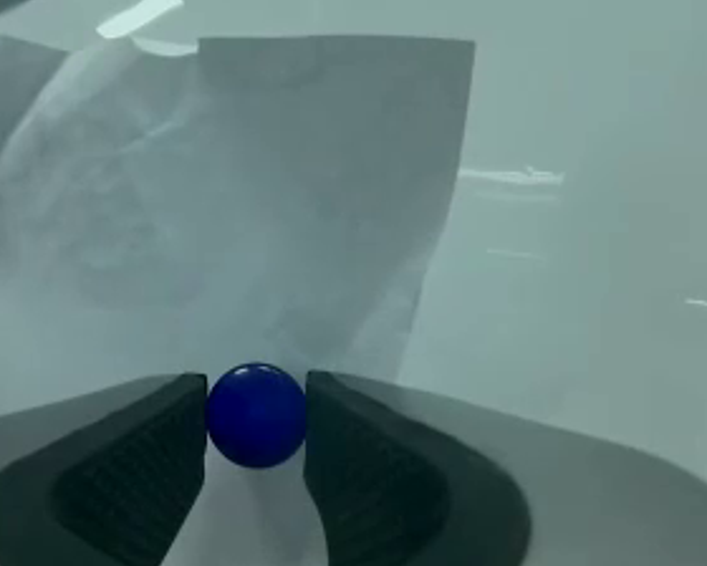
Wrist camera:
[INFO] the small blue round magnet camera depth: 0.109 meters
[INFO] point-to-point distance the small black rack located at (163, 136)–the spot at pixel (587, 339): Not visible
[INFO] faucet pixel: Not in this picture
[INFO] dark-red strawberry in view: No
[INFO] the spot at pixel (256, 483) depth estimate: 0.134 meters
